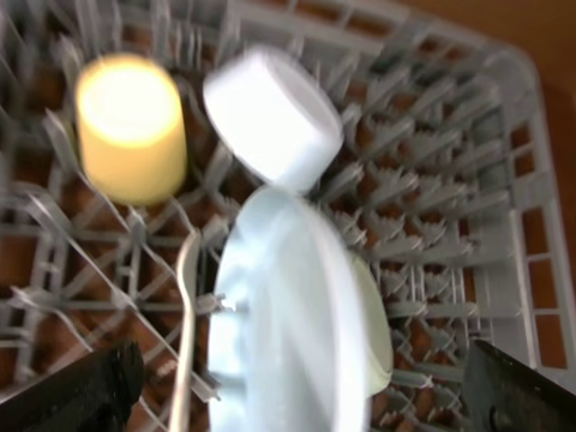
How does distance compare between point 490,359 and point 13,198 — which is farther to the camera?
point 13,198

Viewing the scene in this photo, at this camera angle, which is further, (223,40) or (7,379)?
(223,40)

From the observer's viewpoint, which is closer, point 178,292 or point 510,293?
point 178,292

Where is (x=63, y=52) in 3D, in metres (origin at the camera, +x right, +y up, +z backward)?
(-0.181, 0.132, -0.316)

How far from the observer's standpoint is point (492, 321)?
0.381 metres

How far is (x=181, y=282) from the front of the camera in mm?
287

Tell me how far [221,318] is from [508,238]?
0.960 ft

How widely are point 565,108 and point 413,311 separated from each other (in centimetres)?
45.4

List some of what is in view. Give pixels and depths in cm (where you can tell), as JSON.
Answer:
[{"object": "light blue bowl", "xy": [270, 300], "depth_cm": 26.1}, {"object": "pale blue plate", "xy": [285, 324]}, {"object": "pale green bowl", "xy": [373, 330]}, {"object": "yellow cup", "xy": [131, 126], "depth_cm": 23.0}]

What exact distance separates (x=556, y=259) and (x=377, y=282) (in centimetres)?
16.6

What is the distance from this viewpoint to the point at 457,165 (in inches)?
16.81

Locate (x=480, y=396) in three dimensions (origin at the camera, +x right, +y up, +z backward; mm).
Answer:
(43, -40, -85)

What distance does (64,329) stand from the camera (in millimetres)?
285

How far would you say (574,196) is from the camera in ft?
1.762

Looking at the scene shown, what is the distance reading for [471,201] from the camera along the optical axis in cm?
41.2

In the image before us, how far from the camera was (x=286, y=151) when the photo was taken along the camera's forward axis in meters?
0.277

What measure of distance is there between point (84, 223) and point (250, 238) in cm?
13.5

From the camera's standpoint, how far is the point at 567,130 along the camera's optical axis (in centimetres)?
56.8
